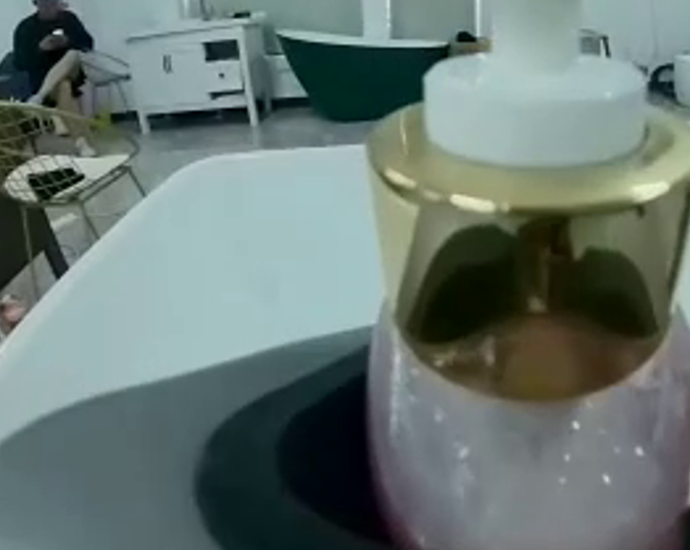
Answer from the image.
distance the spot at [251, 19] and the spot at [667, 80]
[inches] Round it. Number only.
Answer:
146
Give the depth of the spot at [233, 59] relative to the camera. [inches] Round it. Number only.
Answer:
106
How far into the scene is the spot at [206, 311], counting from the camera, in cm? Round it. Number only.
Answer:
62
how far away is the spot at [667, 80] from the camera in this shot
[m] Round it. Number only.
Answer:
2.52
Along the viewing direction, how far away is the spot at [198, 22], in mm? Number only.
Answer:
2694
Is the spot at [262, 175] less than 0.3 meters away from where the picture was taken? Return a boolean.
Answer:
false
